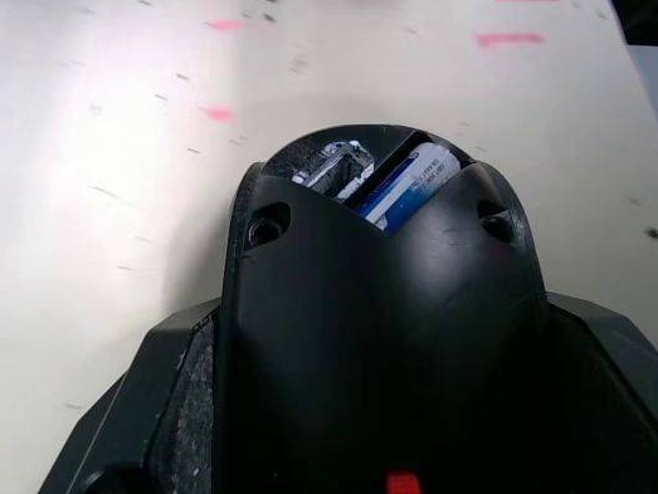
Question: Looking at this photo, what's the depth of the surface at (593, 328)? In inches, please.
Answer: 2.8 inches

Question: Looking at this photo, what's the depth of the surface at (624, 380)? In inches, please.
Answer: 2.4 inches

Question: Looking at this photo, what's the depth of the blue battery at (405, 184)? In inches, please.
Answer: 3.7 inches

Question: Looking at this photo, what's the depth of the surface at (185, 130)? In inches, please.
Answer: 5.2 inches

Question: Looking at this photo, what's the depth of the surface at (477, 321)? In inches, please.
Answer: 3.1 inches

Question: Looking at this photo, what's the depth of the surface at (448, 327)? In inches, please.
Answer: 3.1 inches

